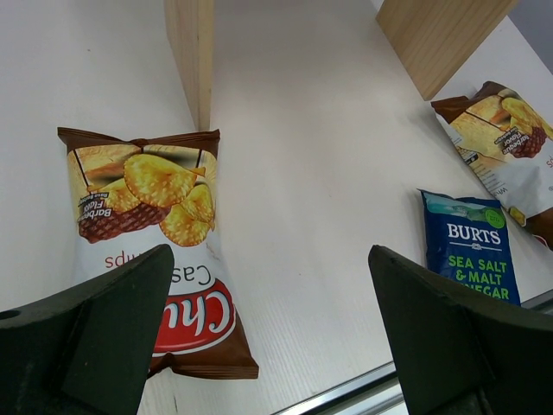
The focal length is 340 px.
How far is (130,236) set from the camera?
0.305 m

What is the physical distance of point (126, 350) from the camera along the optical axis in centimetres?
10.2

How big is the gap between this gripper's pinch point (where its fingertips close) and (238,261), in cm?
25.5

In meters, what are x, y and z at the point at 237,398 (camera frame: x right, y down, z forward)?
(-0.041, 0.191, 0.341)

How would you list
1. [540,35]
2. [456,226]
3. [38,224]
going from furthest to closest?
[540,35]
[456,226]
[38,224]

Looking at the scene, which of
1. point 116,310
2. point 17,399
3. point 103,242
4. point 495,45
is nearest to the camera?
point 17,399

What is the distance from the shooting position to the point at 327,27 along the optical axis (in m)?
0.595

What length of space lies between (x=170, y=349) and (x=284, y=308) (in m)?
0.141

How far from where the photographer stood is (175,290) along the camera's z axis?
301 mm

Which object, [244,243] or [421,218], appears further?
[421,218]

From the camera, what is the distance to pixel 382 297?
135mm

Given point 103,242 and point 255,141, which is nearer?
point 103,242

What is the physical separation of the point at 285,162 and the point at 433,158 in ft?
0.781

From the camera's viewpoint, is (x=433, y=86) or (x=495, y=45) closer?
(x=433, y=86)

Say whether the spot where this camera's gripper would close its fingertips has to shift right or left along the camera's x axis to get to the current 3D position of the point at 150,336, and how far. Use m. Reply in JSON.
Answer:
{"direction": "left", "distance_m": 0.044}

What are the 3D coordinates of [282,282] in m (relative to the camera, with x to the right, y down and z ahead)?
(0.006, 0.084, 0.397)

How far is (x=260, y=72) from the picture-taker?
52.1cm

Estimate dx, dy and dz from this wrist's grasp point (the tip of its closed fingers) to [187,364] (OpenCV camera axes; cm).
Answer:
(-7.8, 11.7, 14.8)

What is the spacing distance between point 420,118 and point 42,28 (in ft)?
1.910

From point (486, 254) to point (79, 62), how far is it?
0.605 meters

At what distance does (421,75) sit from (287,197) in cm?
33.3

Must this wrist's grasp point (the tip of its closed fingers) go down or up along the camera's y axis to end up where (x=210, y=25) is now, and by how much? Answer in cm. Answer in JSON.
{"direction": "up", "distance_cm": 18.5}

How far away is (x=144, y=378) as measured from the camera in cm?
11.7

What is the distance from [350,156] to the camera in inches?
19.27

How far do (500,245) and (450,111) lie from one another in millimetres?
202

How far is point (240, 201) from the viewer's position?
0.427 meters

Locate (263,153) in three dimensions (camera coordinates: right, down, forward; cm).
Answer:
(-1.9, -7.8, 46.3)
